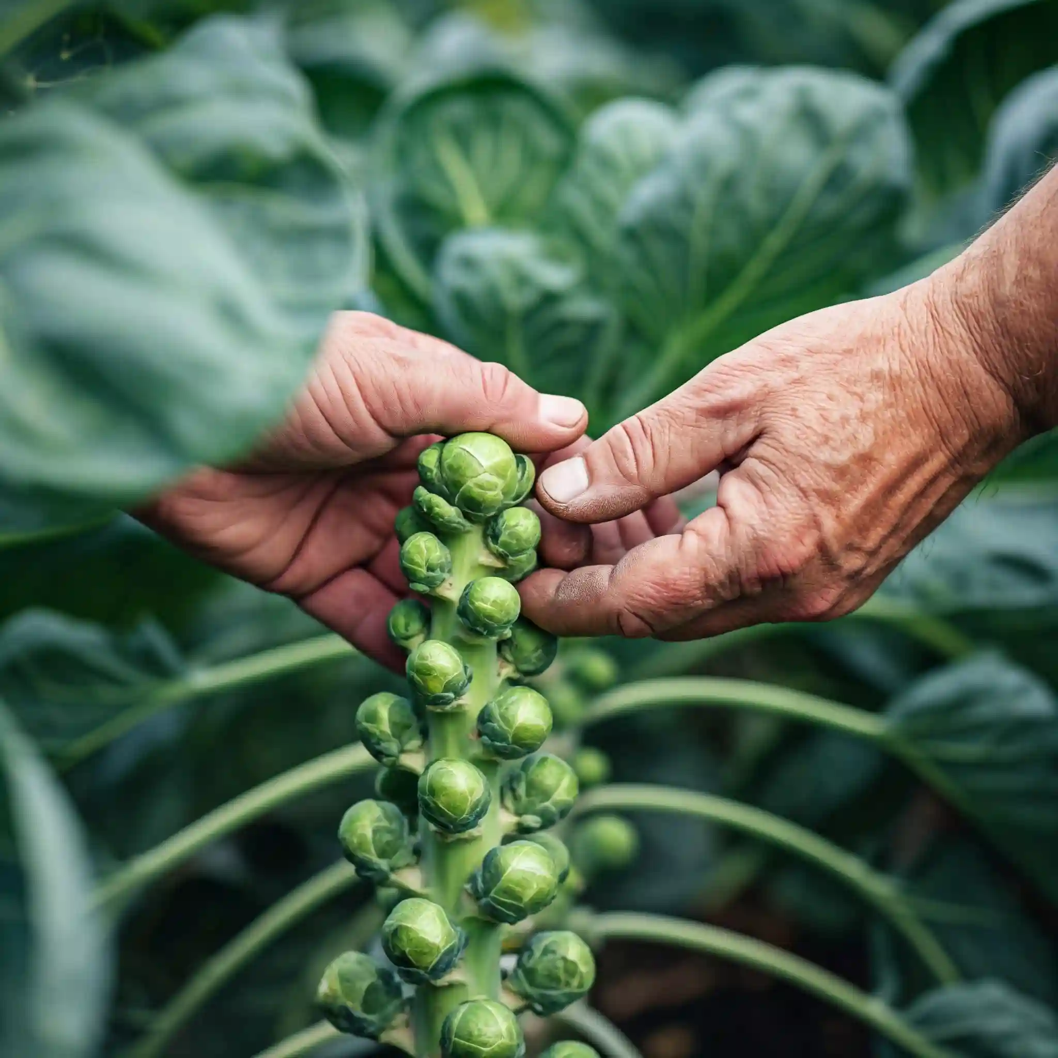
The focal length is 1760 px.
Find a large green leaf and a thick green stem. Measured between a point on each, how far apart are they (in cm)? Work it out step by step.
Large green leaf: at (758, 215), depth ~ 75.3 cm
Thick green stem: at (788, 843), depth ~ 75.8 cm
Offset in the image plane ~ 27.0 cm
Depth offset = 75.8 - 75.3 = 0.5 cm
Total distance = sqrt(offset in the image plane**2 + depth offset**2) = sqrt(27.0**2 + 0.5**2) = 27.0 cm
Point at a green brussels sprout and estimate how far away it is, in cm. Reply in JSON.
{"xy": [553, 971], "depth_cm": 58.0}
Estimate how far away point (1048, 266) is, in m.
0.599
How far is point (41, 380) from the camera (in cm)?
45.8
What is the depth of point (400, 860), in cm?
58.3
